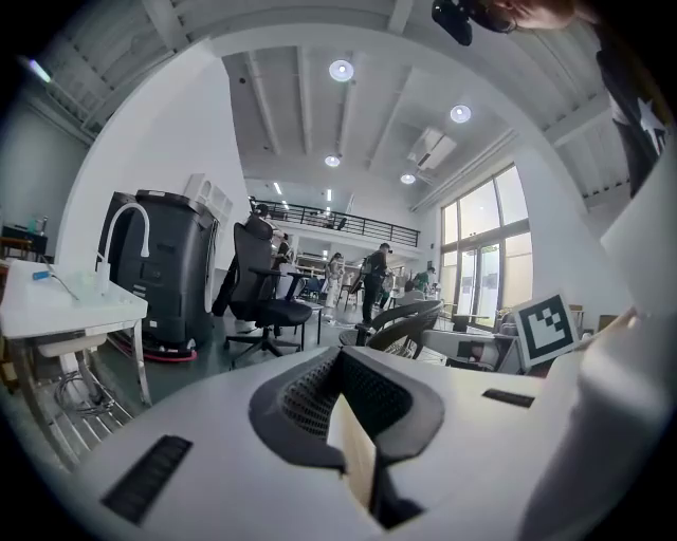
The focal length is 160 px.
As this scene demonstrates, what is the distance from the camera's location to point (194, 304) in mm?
843

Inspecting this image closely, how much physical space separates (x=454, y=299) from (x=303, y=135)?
8046 mm

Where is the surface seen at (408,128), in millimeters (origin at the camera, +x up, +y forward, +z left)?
(4582, 3914, -2297)

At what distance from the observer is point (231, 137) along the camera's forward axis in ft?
7.00

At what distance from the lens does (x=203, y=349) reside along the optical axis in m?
0.92

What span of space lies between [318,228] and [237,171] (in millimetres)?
3638

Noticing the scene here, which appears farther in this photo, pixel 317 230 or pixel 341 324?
pixel 317 230

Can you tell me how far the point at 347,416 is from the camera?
0.20 meters

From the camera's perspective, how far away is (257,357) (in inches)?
41.96

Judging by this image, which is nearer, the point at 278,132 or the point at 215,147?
the point at 215,147

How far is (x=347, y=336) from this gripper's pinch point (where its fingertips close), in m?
0.80

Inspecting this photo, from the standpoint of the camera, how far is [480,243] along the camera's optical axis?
3714 mm

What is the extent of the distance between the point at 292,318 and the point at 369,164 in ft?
23.50

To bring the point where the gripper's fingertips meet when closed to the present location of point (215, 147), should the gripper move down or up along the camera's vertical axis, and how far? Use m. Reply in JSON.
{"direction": "up", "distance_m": 2.066}

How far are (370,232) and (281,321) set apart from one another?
617.8 cm

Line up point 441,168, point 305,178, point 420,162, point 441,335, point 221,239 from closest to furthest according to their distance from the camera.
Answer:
1. point 441,335
2. point 221,239
3. point 420,162
4. point 441,168
5. point 305,178

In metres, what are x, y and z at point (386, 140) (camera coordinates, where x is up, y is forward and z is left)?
(4.591, 4.606, -1.727)

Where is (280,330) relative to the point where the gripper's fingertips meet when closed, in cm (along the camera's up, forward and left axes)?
(-39.8, 101.6, 43.2)

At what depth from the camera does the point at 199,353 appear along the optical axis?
846mm

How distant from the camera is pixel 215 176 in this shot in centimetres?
211.4

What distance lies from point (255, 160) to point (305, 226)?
3.92 metres

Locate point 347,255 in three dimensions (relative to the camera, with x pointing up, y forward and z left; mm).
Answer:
(671, 7107, -446)

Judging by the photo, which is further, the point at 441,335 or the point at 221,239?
the point at 221,239

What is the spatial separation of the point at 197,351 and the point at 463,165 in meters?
6.80

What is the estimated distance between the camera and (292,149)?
5.80 metres

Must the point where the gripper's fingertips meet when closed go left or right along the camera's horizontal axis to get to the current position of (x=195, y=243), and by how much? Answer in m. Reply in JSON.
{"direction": "left", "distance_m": 0.899}

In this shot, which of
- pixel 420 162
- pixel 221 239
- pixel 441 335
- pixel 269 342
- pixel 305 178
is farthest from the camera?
pixel 305 178
